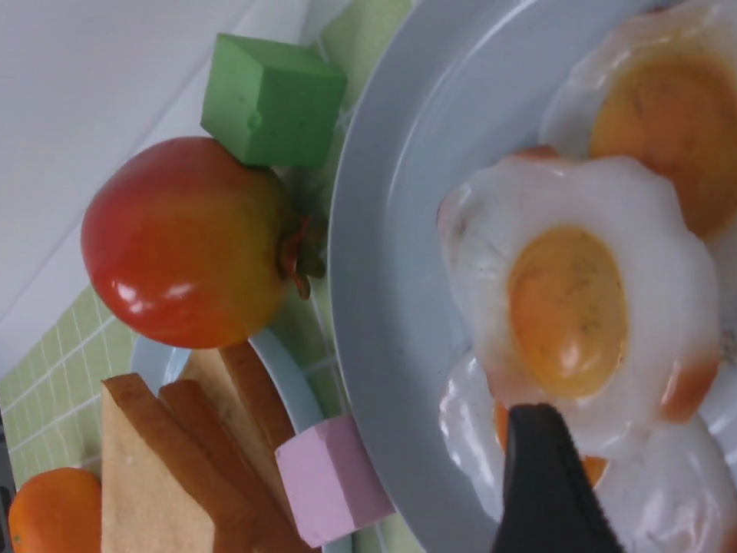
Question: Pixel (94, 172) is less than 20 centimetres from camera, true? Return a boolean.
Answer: False

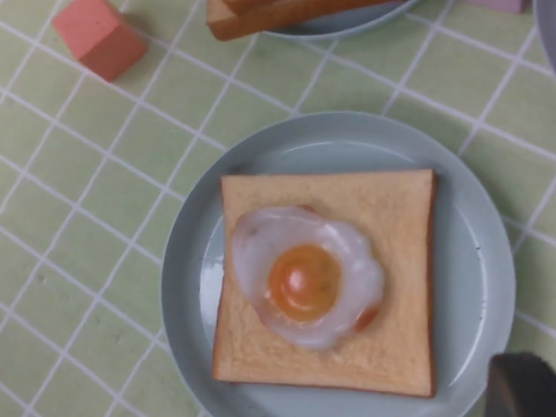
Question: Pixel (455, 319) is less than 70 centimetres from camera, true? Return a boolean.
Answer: True

